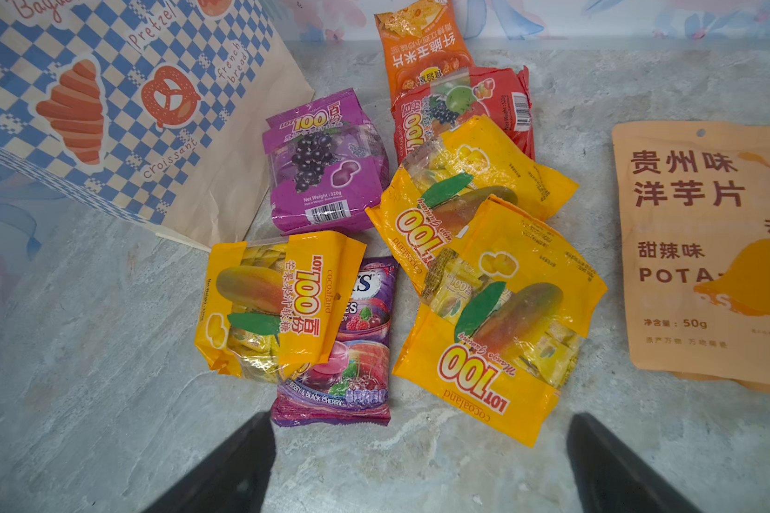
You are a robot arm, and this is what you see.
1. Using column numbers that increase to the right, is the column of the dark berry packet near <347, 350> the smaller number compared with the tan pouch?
Yes.
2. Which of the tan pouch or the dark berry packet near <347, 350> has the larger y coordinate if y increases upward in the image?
The tan pouch.
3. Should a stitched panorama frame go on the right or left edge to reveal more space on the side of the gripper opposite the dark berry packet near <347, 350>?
Right.
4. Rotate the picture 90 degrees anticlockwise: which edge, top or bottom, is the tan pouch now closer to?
Top.
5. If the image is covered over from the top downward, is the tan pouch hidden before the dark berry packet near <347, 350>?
Yes.
